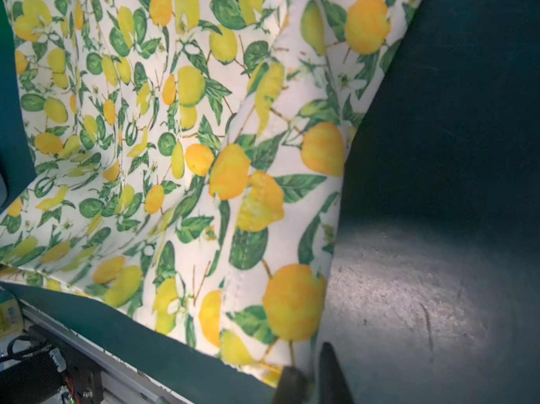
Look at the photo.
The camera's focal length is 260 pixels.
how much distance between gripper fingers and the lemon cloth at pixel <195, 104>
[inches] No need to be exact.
~7 in
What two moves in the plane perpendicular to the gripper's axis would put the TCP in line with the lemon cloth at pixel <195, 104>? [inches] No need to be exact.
left: 3 in; up: 3 in
